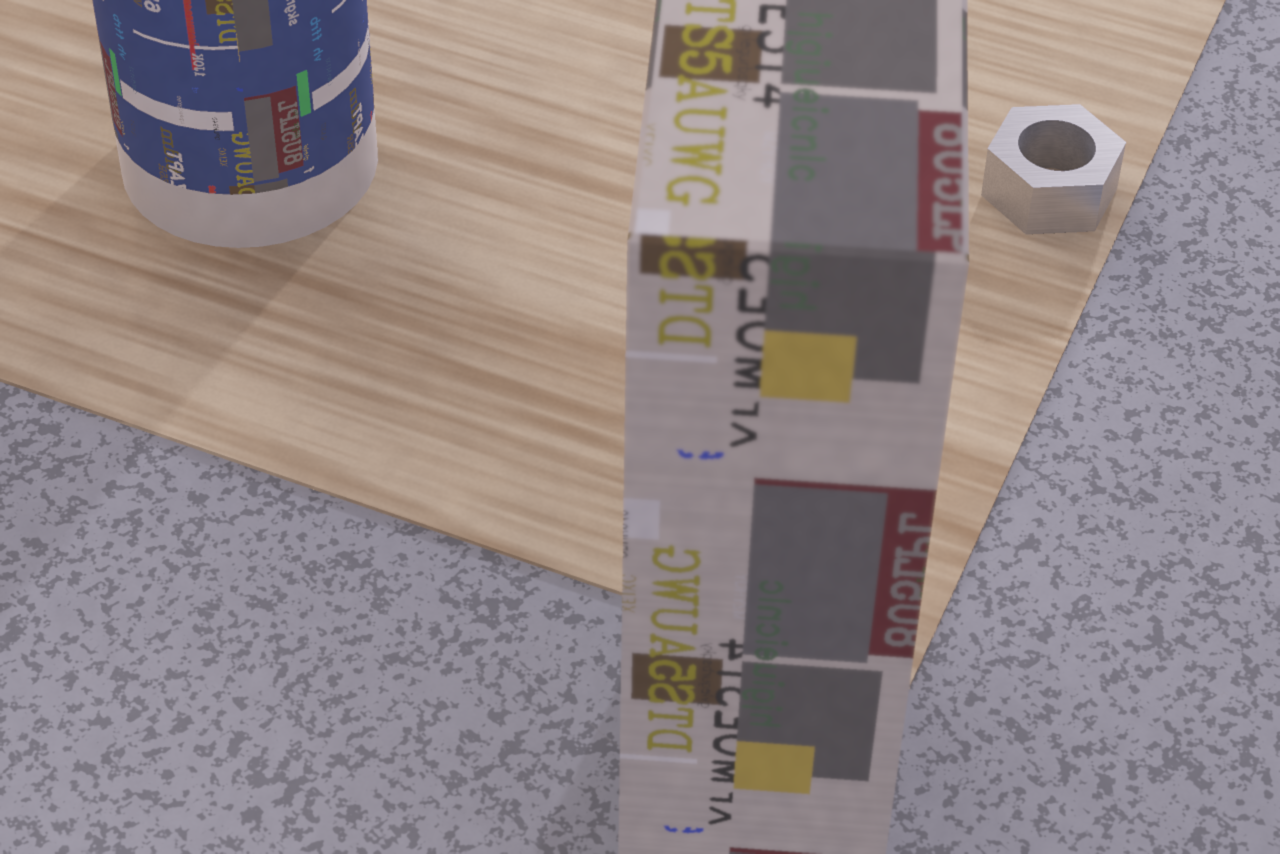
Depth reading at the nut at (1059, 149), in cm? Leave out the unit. 58.8
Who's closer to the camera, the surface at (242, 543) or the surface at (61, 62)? surface at (242, 543)
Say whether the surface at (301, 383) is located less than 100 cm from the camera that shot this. yes
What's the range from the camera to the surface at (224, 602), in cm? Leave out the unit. 50.7
